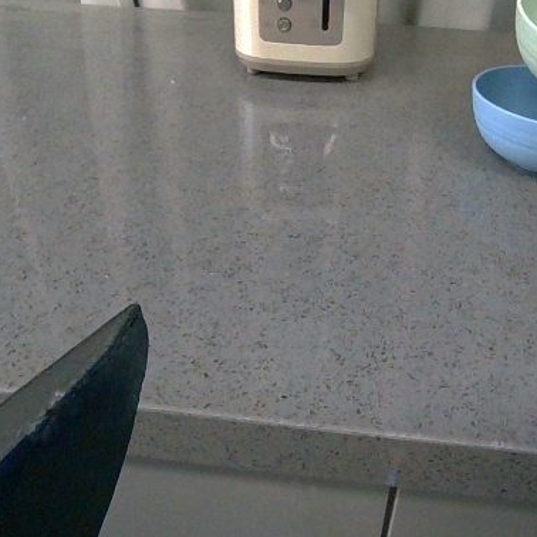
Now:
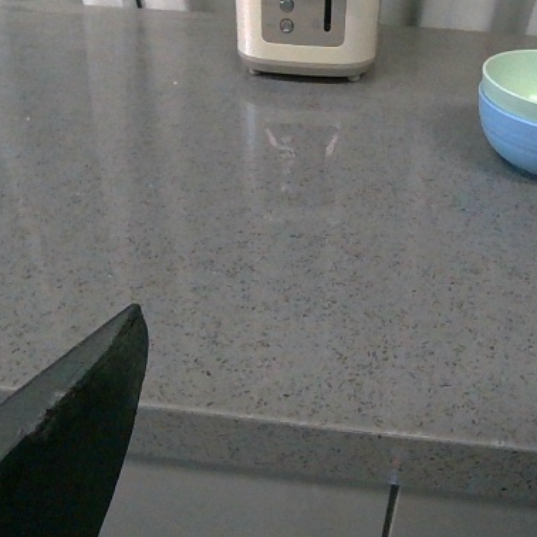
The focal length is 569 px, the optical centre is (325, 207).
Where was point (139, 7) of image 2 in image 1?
[137, 6]
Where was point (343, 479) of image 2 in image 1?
[341, 481]
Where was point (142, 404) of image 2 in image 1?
[141, 405]
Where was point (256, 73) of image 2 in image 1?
[254, 72]
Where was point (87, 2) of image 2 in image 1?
[84, 0]
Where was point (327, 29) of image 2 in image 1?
[325, 28]
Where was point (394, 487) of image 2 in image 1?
[392, 489]
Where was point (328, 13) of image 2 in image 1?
[326, 12]
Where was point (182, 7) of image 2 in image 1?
[180, 6]
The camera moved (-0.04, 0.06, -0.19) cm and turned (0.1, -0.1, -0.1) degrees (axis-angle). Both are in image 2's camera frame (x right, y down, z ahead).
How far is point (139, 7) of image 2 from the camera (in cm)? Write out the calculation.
Same point in image 1: (137, 6)
Lens distortion: small
Corrected for the turn = (137, 6) rotated by (-0.1, 0.1, 0.1) degrees = (139, 7)
Disparity in x = 139 - 139 = 0 px, too small to triangulate
Depth: about 86.7 cm
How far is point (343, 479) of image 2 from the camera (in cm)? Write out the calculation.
Same point in image 1: (341, 481)
Lens distortion: small
Corrected for the turn = (341, 481) rotated by (-0.1, 0.1, 0.1) degrees = (342, 482)
Disparity in y = 482 - 479 = 3 px, too small to triangulate
Depth: about 27.1 cm
